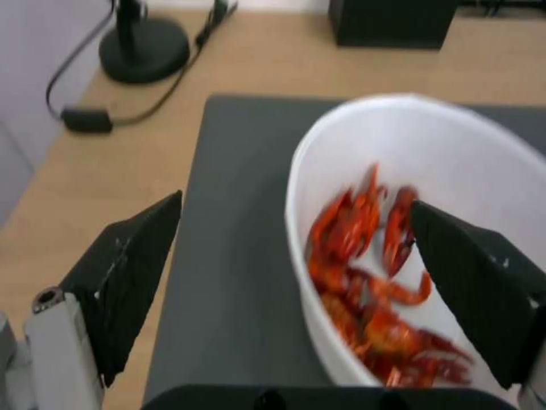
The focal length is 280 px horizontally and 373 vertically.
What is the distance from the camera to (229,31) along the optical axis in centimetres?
56.8

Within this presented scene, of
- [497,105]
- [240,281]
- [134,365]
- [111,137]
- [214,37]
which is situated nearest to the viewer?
[134,365]

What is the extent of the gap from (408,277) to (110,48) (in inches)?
20.91

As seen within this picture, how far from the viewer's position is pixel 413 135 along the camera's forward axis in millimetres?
284

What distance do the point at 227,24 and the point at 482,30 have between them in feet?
1.872

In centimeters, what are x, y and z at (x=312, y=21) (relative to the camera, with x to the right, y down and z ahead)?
(8.5, -30.0, 59.9)

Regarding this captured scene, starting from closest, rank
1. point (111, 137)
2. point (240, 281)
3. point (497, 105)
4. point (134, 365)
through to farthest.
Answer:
point (134, 365) < point (240, 281) < point (111, 137) < point (497, 105)

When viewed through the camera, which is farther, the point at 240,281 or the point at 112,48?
the point at 112,48

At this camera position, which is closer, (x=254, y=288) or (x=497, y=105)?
(x=254, y=288)

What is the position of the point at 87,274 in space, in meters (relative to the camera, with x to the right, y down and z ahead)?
(-0.053, 0.015, 0.077)

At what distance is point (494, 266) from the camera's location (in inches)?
3.04

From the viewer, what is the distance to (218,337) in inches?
10.13

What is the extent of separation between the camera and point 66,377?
60 mm

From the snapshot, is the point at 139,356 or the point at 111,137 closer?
the point at 139,356

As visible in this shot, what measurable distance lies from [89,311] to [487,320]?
0.370 feet

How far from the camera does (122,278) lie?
3.24 inches

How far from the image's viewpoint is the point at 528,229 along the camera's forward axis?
23.2 centimetres

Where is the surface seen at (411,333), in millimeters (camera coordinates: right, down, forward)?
(111, 77, 220)

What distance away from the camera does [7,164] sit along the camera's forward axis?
710 mm

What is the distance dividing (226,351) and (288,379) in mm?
59

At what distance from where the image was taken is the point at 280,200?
0.342m

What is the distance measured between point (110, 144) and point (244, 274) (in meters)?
0.250

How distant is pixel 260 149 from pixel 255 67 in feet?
0.561
